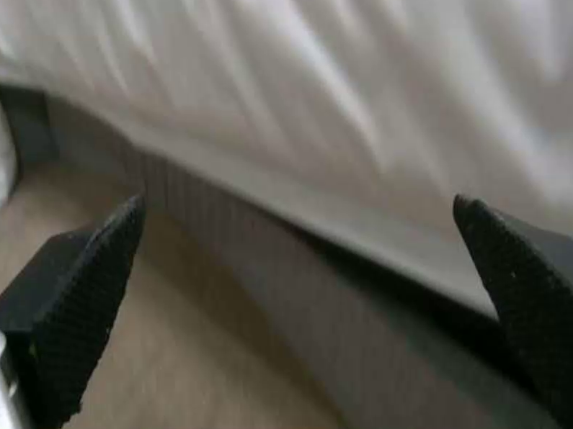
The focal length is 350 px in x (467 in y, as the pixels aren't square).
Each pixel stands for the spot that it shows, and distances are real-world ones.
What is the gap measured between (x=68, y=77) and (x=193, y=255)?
1.134ft

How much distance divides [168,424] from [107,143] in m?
0.54

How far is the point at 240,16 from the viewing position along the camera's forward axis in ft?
1.12

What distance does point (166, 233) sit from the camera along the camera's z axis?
0.78 meters

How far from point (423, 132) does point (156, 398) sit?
0.48m

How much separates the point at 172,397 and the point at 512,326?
0.54 m

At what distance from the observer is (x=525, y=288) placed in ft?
0.31

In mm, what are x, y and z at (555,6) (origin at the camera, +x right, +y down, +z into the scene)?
(170, -100, 226)

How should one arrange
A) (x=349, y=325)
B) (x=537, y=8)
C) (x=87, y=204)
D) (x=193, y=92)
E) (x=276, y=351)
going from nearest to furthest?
(x=537, y=8) → (x=193, y=92) → (x=349, y=325) → (x=276, y=351) → (x=87, y=204)

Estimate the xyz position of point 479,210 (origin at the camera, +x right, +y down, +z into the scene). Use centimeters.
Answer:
(6.1, -0.1, 11.3)

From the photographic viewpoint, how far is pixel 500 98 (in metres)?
0.25

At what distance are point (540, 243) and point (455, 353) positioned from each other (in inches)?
15.14

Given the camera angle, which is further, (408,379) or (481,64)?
(408,379)

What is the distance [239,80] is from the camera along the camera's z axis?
368 mm

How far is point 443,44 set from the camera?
0.861 feet

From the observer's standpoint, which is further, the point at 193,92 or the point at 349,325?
the point at 349,325

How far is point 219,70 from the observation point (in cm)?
37.7

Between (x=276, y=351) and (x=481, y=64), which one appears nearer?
(x=481, y=64)

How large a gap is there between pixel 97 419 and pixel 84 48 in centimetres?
41.3

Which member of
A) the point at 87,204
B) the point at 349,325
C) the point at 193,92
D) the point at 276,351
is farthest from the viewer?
the point at 87,204

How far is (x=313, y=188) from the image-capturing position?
1.260 feet

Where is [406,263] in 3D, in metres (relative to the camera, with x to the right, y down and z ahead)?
(0.120, 0.037, 0.358)

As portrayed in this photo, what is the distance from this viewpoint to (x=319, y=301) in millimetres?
539
